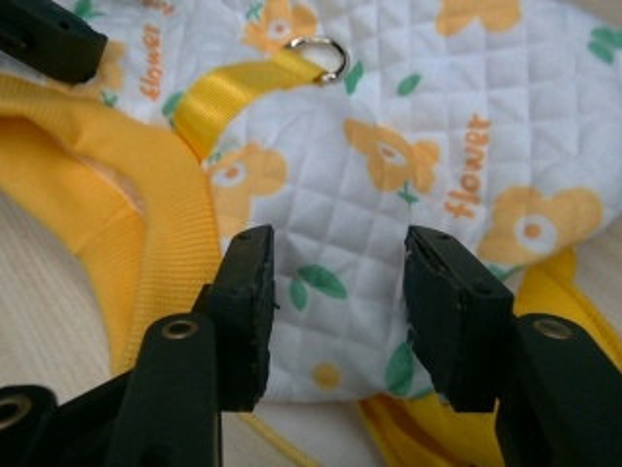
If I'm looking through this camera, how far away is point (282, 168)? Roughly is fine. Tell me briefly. Estimated at 4 inches.
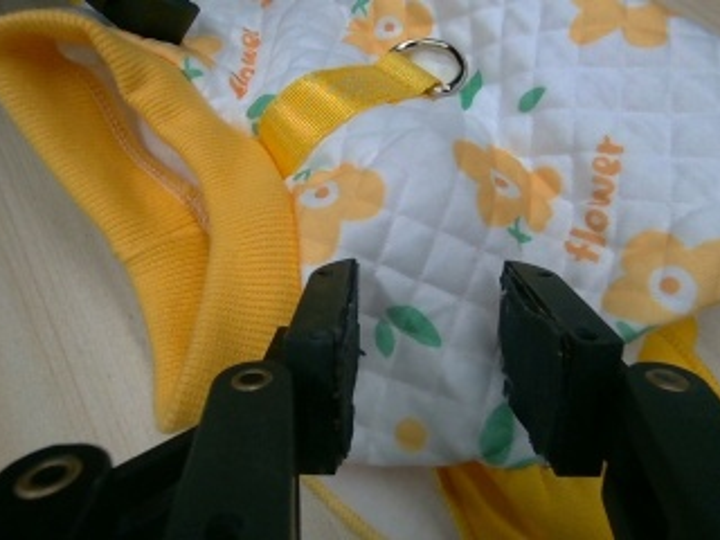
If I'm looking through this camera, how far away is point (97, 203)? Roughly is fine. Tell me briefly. Estimated at 4 inches.
